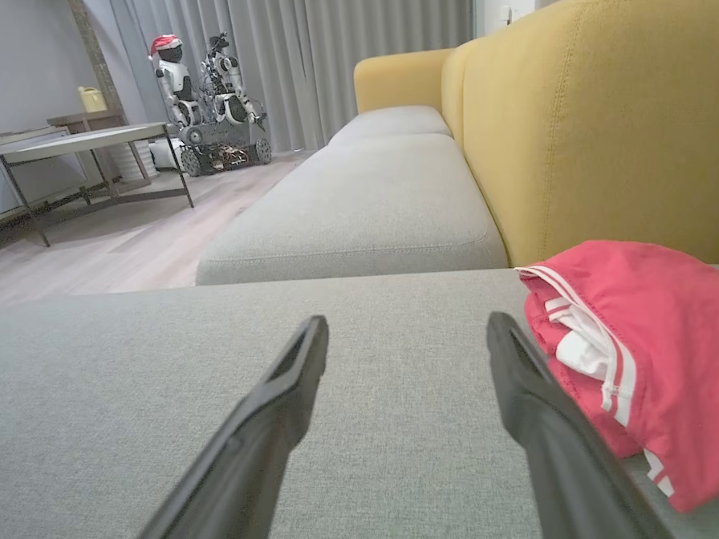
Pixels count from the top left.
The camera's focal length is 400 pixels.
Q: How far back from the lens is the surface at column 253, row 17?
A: 3.452 meters.
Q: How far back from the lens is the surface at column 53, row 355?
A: 0.419 meters.
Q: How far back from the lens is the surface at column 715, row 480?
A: 0.166 meters.
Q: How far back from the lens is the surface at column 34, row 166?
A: 2.361 meters.
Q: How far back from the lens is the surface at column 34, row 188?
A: 2.345 meters.
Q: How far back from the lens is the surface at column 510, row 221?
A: 0.670 meters.
